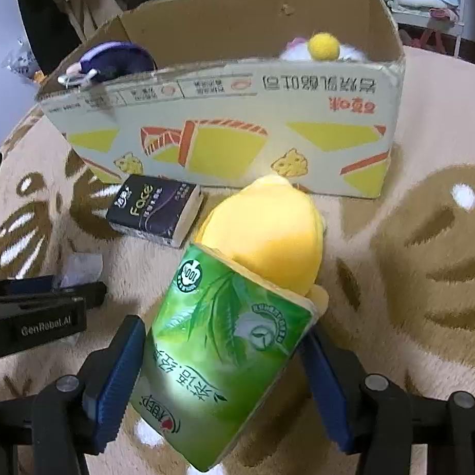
Q1. Tell me the move, in the camera's own directions (left/right, up/down, forward/back), that brings the purple toy at [115, 58] to where the yellow plush at [268, 233] is. In inches, please. A rough figure will do.
A1. 4 to the right; 4 down; 0 forward

Q2. which way does the purple toy need to move to get to the green tissue pack at [223, 352]? left or right?
A2. right

Q3. If the robot picked up the green tissue pack at [223, 352] and set it down at the yellow plush, would the object move farther from the camera or closer to the camera?
A3. farther

